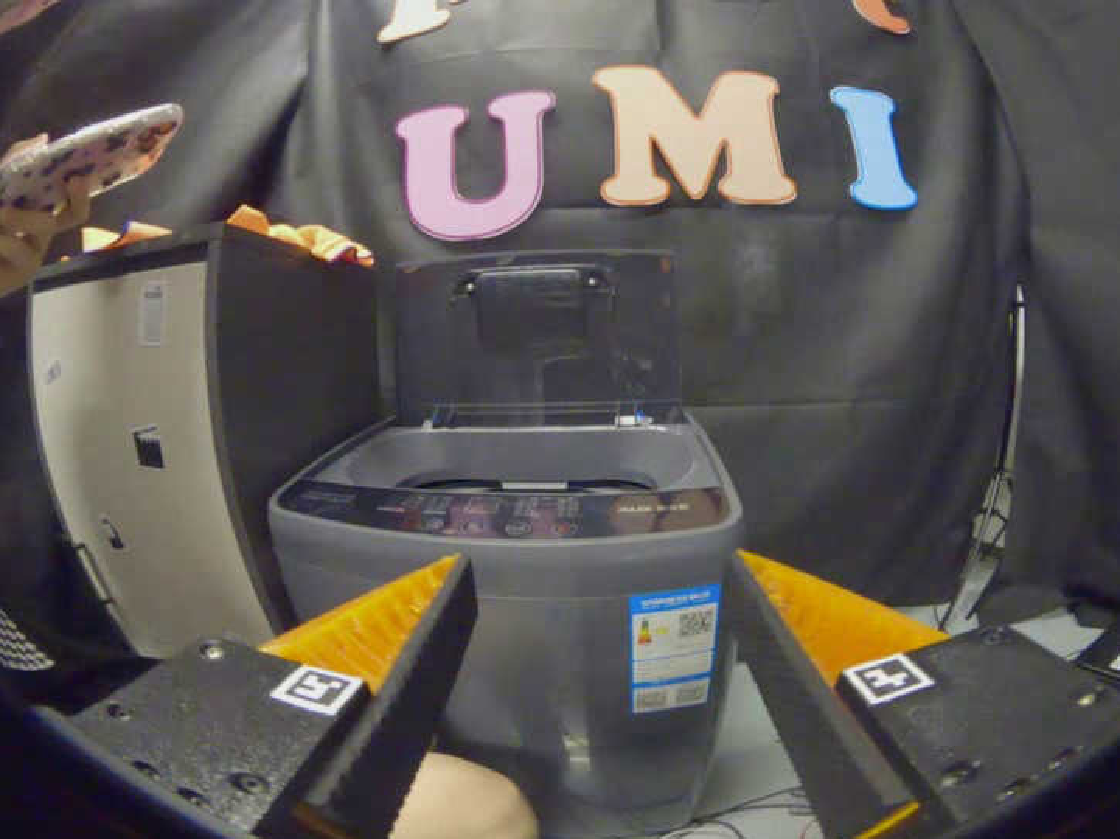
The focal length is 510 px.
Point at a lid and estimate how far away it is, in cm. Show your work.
Location: (536, 333)
Endpoints: (394, 340), (675, 336)
Size in pixels = √((675 − 394)² + (340 − 336)²) = 281 px
Actual size ≈ 34.2 cm
Depth = focal length × actual size / size in pixels = 510 × 34.2 / 281 = 62.1 cm
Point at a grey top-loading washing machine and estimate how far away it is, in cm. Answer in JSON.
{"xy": [542, 469], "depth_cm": 56.5}
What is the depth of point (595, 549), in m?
0.298
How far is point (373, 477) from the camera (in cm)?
47.4
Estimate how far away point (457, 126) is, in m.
0.810
